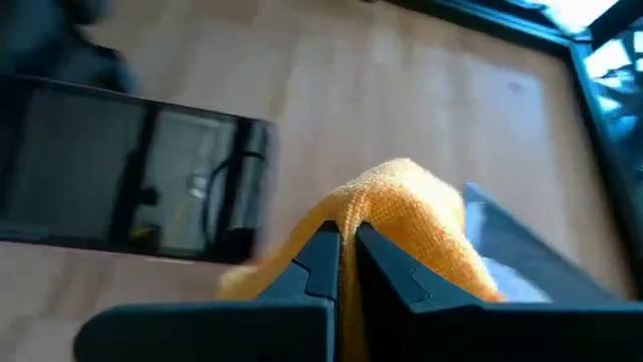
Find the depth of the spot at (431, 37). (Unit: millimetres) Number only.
402
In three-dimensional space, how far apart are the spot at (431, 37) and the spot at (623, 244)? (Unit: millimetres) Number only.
309
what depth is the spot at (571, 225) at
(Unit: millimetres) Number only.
329
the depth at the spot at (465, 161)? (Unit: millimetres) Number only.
330
